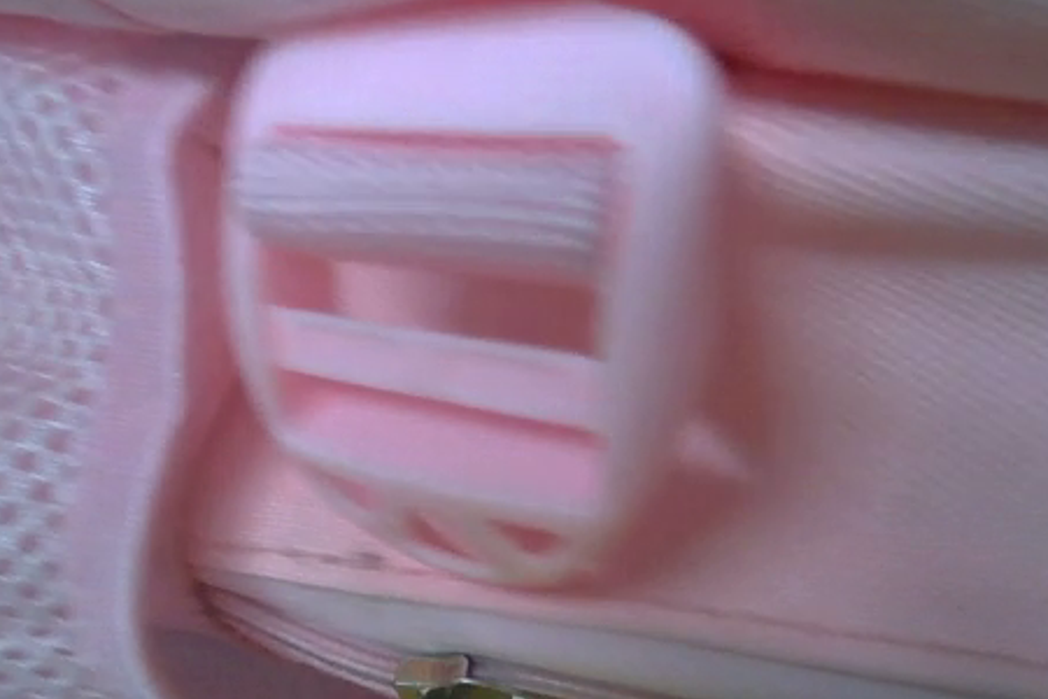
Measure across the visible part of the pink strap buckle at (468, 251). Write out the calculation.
Real size ~ 4.0 cm
Edges: (450, 570), (482, 14)
Size in the image = sqrt((482 - 450)**2 + (570 - 14)**2) = 557 px
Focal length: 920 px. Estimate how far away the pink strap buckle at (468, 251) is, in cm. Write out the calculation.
Distance = focal length * real size / size in the image = 920 * 4.0 / 557 = 6.6 cm
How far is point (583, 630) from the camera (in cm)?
7.2
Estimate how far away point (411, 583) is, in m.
0.075
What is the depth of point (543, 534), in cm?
6.7
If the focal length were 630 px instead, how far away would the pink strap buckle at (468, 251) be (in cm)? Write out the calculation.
Distance = focal length * real size / size in the image = 630 * 4.0 / 557 = 4.5 cm
